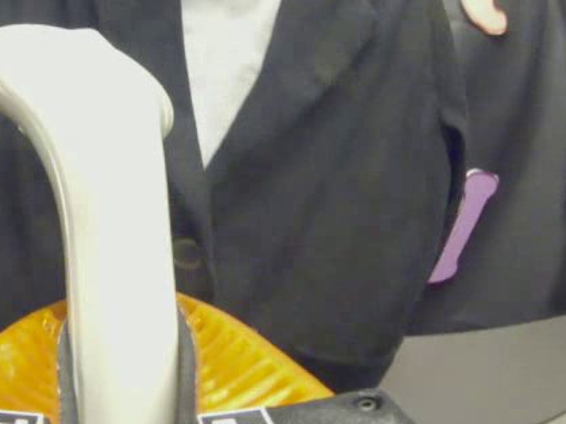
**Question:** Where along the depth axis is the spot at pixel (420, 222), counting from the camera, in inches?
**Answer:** Somewhere near 14.0 inches.

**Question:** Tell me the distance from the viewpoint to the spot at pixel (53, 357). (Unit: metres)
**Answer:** Roughly 0.097 metres.

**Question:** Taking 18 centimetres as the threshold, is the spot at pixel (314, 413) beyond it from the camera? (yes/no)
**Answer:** No

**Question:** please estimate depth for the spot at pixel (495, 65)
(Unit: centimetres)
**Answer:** I'd estimate 90.6 centimetres.

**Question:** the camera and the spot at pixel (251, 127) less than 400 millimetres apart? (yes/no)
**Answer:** Yes

